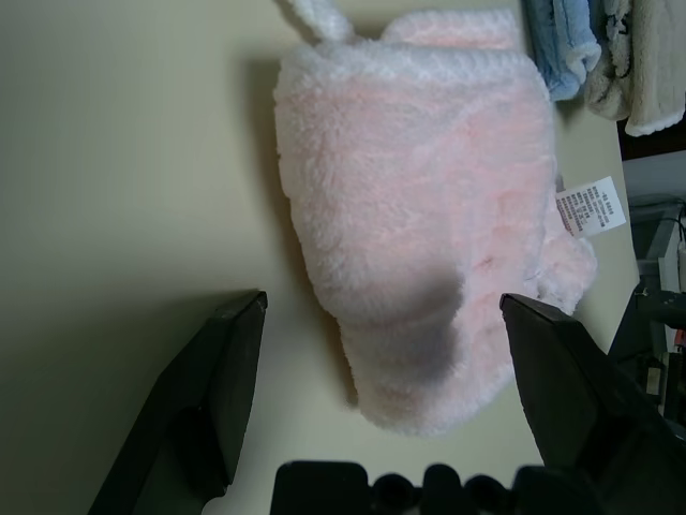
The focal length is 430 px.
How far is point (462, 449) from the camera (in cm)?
22.3
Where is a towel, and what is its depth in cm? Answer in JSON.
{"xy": [418, 214], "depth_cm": 13.1}
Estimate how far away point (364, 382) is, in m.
0.14
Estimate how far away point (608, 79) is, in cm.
32.5
